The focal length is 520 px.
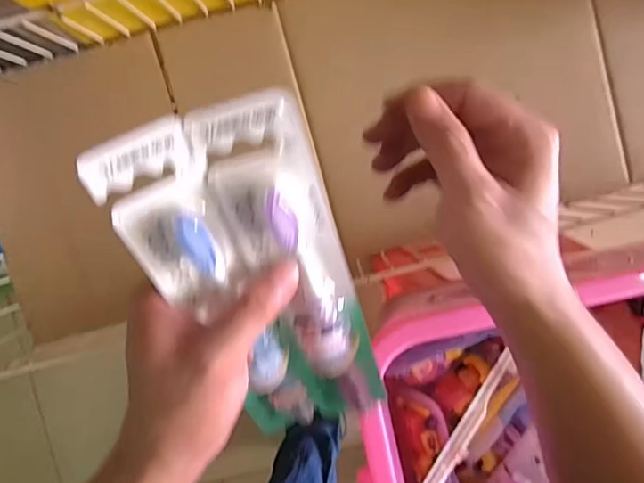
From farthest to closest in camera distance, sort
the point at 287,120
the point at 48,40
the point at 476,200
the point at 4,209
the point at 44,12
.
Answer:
1. the point at 4,209
2. the point at 48,40
3. the point at 44,12
4. the point at 476,200
5. the point at 287,120

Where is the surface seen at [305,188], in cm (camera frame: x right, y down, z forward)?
(-0.8, -2.5, 23.9)

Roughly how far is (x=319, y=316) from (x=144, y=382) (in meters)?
0.092

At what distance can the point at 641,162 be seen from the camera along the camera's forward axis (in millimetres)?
594

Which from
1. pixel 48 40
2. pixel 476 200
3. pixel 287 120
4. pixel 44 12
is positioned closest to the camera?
pixel 287 120

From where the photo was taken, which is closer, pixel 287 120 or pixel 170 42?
pixel 287 120

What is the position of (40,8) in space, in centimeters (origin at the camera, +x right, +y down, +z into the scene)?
(-26.6, -22.0, 47.7)

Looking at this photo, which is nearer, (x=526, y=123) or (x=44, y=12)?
(x=526, y=123)

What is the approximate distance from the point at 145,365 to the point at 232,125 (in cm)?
12.4

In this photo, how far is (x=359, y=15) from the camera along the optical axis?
0.565 metres

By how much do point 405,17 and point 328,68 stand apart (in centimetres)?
10.0

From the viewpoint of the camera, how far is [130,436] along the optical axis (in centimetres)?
26.1

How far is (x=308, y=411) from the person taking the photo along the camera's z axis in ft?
1.155

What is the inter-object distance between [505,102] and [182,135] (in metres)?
0.155

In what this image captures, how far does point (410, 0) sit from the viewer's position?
553 millimetres

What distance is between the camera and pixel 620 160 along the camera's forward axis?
58.6 centimetres

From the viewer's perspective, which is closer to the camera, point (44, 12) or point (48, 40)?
point (44, 12)

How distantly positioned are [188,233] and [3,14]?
40.2cm

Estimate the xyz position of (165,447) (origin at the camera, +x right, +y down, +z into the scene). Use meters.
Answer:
(-0.073, 0.096, 0.245)

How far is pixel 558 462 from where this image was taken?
0.990 ft

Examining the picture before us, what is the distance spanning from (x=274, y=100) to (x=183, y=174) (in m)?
0.053

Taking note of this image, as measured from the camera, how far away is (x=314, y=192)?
0.242 m

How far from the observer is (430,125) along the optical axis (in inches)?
9.74
